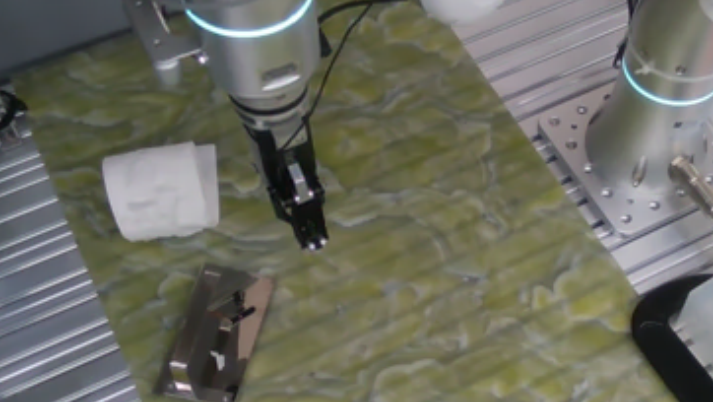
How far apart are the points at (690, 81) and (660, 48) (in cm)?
5.8
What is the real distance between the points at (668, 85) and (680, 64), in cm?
3.7
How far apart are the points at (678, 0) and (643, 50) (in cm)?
8.8
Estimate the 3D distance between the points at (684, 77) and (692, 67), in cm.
1.7
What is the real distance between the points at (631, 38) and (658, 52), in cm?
5.2
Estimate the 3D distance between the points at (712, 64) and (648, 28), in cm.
8.3
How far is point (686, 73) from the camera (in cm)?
103.6
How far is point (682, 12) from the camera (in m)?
0.968
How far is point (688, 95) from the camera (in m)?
1.068
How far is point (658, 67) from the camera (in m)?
1.041
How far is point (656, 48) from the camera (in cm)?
102.3
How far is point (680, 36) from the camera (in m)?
0.992
